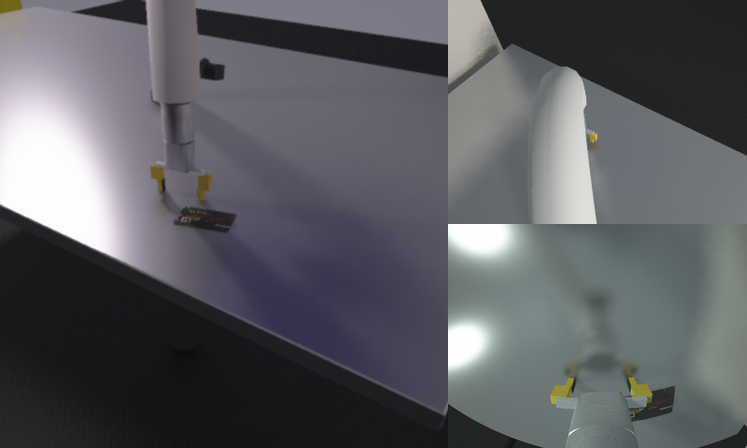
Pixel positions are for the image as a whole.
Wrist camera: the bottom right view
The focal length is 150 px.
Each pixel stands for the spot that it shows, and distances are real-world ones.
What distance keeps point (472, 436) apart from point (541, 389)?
2.79 m

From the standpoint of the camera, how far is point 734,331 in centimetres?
16.5

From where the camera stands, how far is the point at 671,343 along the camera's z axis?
0.17 meters

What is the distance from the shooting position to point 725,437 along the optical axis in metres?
0.23

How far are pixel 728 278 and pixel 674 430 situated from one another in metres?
0.27

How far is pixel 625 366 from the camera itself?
17.7 cm

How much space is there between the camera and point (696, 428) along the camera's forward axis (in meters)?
0.21

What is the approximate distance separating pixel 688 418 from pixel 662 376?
12.4 cm

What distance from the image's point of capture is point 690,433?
0.703 ft

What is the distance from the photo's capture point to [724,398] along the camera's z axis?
196 millimetres

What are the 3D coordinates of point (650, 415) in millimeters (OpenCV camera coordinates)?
(82, 123, 196)

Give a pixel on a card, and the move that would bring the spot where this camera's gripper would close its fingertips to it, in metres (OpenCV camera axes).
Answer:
(657, 405), offset (0.084, 0.047, 0.010)

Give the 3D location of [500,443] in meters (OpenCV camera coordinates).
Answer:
(-1.349, 1.505, 1.344)

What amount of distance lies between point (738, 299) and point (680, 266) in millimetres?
126

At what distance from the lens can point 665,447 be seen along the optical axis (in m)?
0.22
